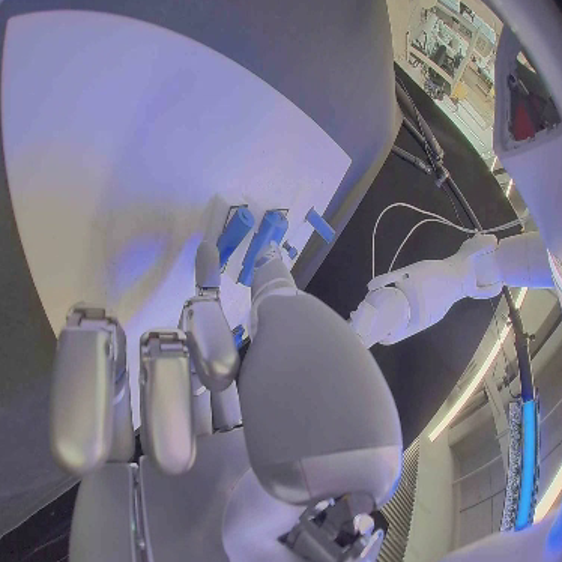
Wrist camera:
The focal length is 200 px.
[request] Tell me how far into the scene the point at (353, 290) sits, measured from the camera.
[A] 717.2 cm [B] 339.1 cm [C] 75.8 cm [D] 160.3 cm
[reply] C
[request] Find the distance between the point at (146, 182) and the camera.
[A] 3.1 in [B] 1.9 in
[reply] A
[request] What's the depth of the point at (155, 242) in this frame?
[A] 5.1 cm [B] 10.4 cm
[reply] B
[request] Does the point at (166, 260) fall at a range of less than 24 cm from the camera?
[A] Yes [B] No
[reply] A
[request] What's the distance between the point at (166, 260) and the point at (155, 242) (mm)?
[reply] 18 mm
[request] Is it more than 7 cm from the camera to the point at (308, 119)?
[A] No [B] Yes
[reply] B
